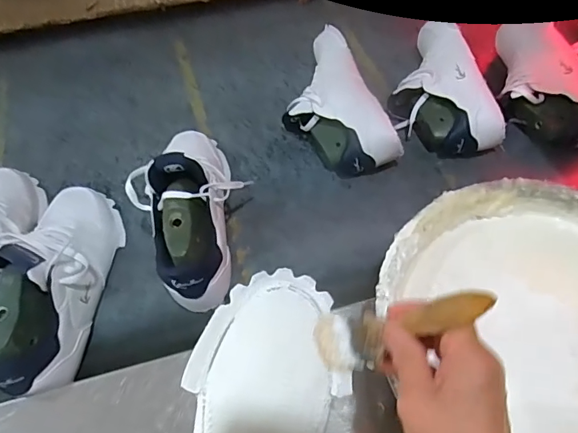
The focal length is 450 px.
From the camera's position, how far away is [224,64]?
2.813 ft

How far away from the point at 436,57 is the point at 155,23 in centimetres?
56.0

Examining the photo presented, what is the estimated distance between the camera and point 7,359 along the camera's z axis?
0.470m

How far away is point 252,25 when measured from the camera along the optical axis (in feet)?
3.011

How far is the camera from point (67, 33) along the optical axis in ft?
2.984

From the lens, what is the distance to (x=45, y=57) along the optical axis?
34.85 inches

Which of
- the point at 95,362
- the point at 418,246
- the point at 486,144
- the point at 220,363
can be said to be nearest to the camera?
the point at 220,363

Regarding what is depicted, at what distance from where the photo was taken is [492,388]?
0.813 feet

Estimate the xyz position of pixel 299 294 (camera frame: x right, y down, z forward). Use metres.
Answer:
(0.009, 0.066, 0.384)

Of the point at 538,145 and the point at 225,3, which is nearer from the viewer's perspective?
the point at 538,145

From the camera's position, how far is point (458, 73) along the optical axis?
0.662 metres

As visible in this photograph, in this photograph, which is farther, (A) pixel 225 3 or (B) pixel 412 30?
(A) pixel 225 3

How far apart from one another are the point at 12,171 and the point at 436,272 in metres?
0.617

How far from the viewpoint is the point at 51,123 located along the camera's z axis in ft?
2.570

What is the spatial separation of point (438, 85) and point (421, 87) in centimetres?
2.8

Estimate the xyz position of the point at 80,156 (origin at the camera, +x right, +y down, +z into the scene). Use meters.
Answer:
(-0.327, -0.095, 0.741)

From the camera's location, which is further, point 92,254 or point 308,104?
point 308,104

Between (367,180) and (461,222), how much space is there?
0.682 feet

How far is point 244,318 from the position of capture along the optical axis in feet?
1.184

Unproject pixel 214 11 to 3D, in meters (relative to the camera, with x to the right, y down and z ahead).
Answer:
(-0.151, -0.423, 0.945)

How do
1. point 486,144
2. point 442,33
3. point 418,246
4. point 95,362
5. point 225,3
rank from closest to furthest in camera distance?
point 418,246 → point 95,362 → point 486,144 → point 442,33 → point 225,3

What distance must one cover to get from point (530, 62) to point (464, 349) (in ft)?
1.961

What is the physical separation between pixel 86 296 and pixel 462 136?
0.542 m
